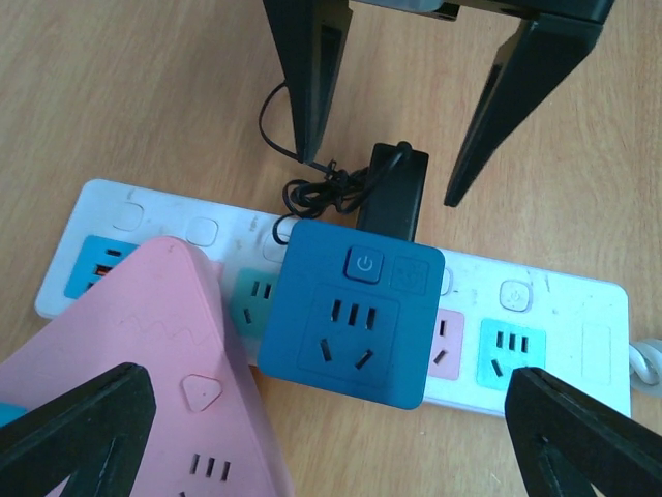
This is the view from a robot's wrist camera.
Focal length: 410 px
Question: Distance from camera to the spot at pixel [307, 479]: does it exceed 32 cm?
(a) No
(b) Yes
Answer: a

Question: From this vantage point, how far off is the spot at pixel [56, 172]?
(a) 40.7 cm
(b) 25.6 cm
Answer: b

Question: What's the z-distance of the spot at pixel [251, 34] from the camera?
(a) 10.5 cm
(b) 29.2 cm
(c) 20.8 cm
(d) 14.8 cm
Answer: b

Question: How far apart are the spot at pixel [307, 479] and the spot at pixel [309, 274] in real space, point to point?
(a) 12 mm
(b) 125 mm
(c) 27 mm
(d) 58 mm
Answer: b

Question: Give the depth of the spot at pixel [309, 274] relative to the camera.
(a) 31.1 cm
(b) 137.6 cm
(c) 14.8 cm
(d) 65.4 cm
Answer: c

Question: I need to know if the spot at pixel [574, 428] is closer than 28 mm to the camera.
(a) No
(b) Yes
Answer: a

